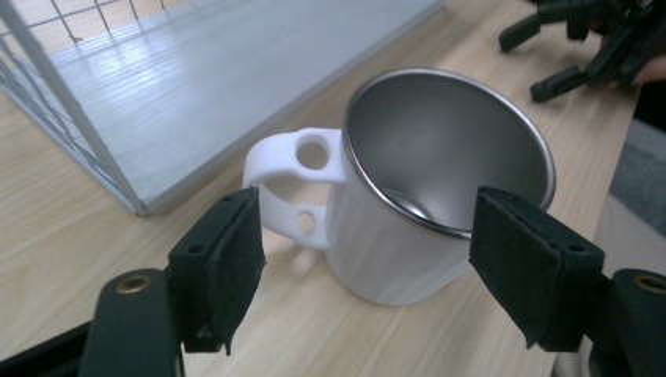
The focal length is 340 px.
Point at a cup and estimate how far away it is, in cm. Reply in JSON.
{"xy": [435, 139], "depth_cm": 18.1}
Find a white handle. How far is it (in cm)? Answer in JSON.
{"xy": [270, 161], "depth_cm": 15.1}
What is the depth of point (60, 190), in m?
0.204
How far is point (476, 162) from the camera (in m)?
0.174
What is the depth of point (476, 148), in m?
0.173
